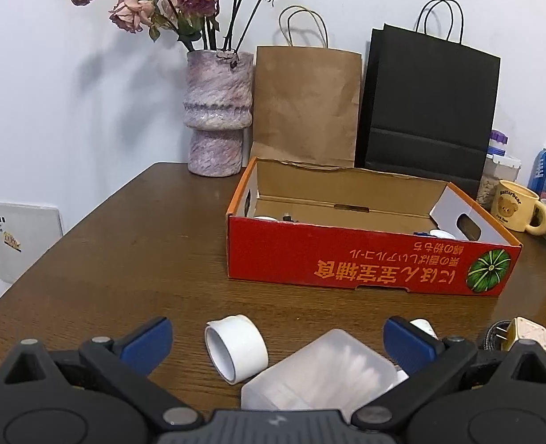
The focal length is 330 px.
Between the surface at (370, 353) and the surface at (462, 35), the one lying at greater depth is the surface at (462, 35).
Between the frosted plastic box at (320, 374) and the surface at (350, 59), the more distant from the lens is the surface at (350, 59).
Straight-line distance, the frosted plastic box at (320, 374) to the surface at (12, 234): 1.111 metres.
